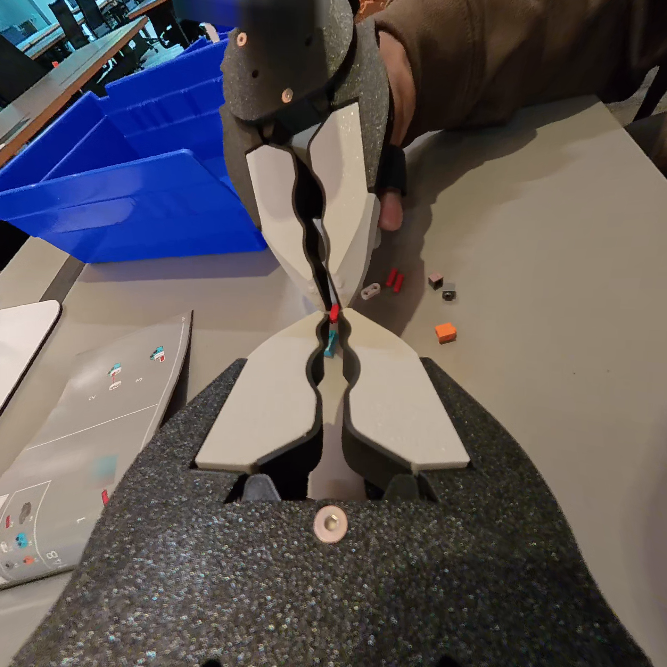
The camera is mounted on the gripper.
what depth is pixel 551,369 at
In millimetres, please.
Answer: 153 millimetres
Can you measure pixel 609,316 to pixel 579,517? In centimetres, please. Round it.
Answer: 11 centimetres
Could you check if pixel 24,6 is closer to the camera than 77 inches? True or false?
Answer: false
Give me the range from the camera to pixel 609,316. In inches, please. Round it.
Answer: 6 inches
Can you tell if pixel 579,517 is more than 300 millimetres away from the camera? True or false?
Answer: false
